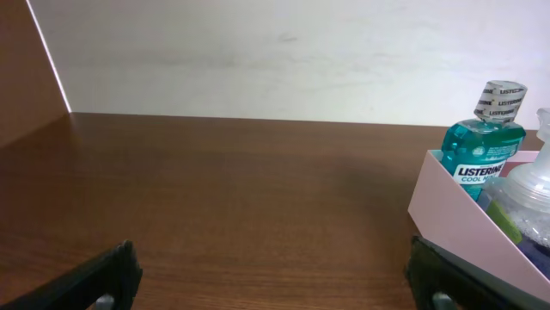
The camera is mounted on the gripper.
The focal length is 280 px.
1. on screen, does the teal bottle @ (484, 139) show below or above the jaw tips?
Above.
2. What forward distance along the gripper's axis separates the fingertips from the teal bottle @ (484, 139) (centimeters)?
Roughly 17.8cm.
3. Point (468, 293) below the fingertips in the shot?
Yes.
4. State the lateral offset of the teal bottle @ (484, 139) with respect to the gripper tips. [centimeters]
20.3cm to the right.
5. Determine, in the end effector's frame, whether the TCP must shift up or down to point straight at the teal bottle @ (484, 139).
Down.
